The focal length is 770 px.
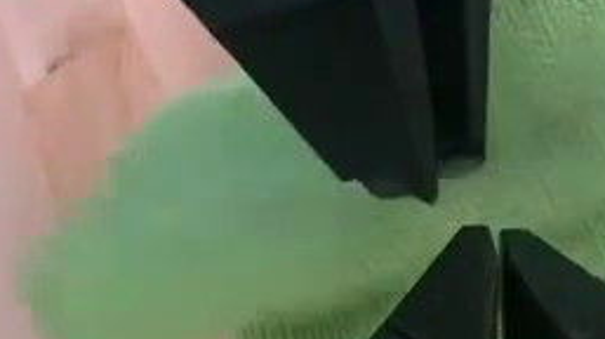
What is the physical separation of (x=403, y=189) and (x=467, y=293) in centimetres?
3.8

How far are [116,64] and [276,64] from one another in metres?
0.150

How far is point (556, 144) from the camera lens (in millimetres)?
153

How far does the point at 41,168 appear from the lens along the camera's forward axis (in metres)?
0.255

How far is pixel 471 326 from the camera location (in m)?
0.074

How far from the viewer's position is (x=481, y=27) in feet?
0.402

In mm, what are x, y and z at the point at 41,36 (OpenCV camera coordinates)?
(-84, -44, 267)

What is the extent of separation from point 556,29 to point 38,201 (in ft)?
0.554

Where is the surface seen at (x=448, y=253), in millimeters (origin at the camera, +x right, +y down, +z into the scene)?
(18, 10, 93)

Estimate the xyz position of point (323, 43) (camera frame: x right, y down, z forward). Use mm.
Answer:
(3, -17, 106)

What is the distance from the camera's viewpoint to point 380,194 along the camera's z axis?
11.9cm

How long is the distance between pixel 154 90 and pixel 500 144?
0.396 feet

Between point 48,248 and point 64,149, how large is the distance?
31 millimetres

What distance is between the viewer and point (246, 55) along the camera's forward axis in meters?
0.113

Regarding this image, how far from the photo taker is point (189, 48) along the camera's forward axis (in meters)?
0.239

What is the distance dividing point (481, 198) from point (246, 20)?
0.246 ft

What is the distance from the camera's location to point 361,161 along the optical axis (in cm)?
11.6

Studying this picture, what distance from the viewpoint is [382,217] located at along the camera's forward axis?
17.1cm
